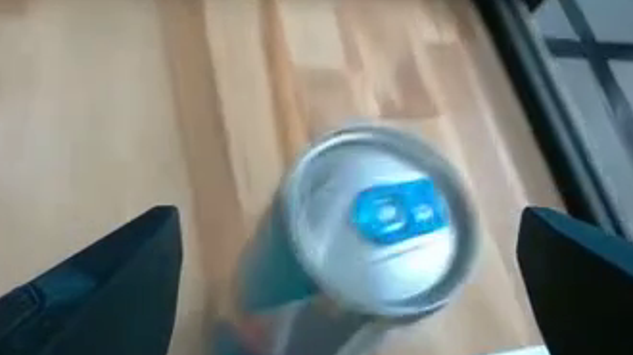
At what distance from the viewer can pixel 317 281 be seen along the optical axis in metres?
0.15

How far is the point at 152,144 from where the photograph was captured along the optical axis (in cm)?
29.8

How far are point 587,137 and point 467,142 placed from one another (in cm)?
7.5

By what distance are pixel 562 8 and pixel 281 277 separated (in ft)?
6.18

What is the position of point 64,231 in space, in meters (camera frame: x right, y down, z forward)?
(-0.107, 0.023, 0.267)

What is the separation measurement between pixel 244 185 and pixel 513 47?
200 millimetres

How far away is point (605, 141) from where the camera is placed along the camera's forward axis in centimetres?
161.2

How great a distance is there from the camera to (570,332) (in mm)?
93

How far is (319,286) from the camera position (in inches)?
5.94

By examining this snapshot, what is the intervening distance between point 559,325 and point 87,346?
0.223 ft

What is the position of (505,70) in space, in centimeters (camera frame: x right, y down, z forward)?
(11.9, -6.8, 39.4)

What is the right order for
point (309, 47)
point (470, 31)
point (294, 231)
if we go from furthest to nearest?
point (470, 31) > point (309, 47) > point (294, 231)

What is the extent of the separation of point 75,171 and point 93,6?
0.10 m

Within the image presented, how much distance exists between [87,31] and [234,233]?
13.1 centimetres

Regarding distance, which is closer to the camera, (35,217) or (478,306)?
(35,217)

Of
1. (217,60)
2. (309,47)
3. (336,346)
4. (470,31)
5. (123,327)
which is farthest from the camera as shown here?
(470,31)

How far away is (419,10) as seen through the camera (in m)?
0.40

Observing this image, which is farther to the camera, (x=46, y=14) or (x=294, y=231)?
(x=46, y=14)

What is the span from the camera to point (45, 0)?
1.040ft

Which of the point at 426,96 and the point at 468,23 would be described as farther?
the point at 468,23

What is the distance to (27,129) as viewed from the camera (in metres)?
0.28

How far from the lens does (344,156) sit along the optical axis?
0.17 metres

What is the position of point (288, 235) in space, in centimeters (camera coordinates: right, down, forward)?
(-0.7, 1.4, 15.4)
